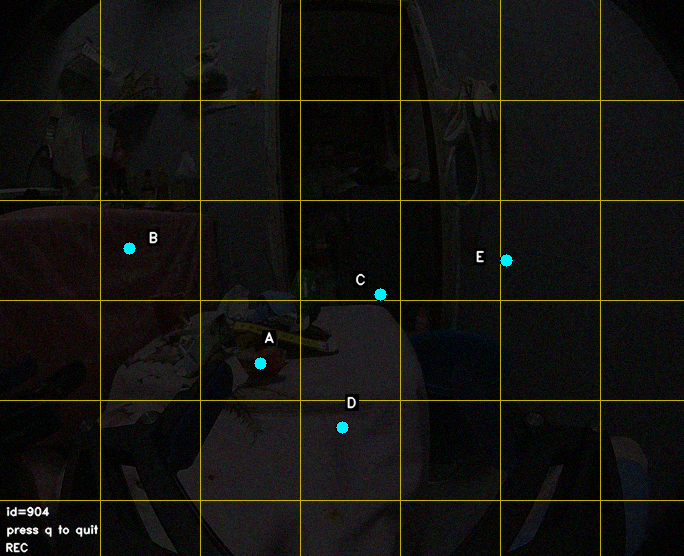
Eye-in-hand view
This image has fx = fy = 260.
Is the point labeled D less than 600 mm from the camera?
Yep.

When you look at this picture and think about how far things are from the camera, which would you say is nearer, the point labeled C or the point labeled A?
The point labeled A.

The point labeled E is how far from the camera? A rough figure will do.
835 mm.

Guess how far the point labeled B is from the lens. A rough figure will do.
387 mm.

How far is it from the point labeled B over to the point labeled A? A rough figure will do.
369 mm.

